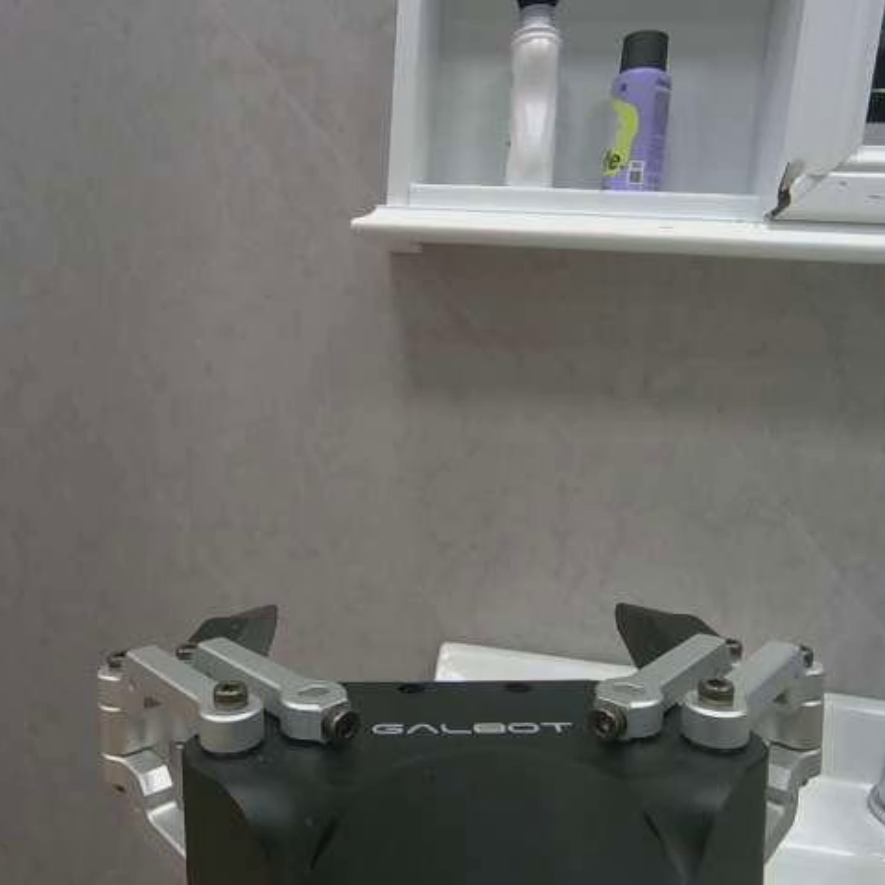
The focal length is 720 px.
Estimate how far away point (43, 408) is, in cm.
73.3
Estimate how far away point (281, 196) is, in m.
0.660
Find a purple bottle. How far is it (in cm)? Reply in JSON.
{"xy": [635, 157], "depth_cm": 54.1}
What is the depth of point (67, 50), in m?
0.670
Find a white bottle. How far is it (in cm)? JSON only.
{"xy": [537, 45], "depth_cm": 53.8}
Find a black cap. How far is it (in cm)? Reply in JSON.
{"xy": [648, 47], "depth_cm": 53.1}
